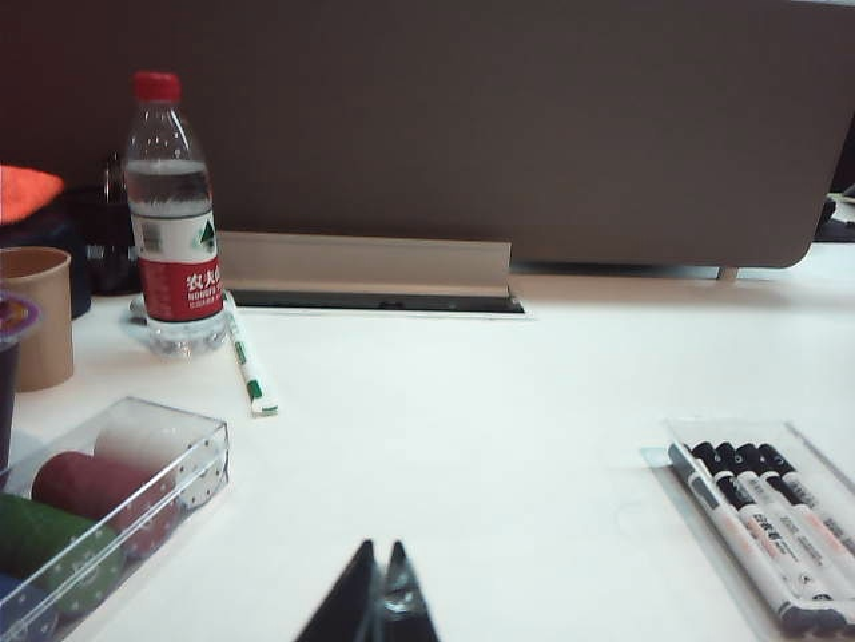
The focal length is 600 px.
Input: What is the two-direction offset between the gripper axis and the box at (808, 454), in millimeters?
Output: right 261, down 203
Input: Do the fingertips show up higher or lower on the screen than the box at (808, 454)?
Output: lower
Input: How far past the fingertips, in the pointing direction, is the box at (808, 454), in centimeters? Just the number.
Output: 26.1
